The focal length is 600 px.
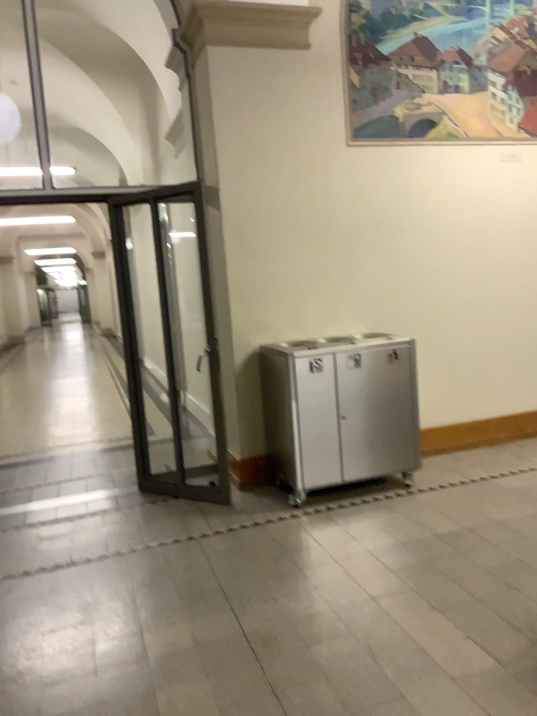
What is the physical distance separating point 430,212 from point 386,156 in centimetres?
55

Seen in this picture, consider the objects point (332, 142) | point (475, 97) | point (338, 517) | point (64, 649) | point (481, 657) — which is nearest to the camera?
point (481, 657)

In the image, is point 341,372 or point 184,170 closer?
point 341,372

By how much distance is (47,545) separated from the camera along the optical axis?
138 inches

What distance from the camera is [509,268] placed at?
4.81m

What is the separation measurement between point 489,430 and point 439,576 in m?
2.29

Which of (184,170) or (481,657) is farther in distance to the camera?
(184,170)

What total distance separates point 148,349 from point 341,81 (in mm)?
2354

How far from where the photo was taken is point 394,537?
3.27m

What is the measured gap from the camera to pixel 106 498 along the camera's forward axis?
424 centimetres

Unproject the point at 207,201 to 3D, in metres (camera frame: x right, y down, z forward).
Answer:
(-0.41, -1.02, 4.10)

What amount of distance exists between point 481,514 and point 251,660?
5.85ft

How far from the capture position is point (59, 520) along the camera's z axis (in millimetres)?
3893

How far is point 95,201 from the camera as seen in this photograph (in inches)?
161

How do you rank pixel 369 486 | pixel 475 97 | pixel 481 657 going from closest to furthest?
pixel 481 657, pixel 369 486, pixel 475 97

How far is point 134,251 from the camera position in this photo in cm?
438

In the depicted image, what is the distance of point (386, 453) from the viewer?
3906 millimetres

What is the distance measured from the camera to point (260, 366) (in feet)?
13.8

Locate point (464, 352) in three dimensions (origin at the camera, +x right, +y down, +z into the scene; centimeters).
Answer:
(157, 2, 474)

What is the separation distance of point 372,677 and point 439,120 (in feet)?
12.6

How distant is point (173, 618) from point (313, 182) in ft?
9.71

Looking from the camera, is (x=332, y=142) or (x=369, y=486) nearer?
(x=369, y=486)

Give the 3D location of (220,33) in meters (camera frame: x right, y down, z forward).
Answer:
(-0.31, -2.10, 3.96)
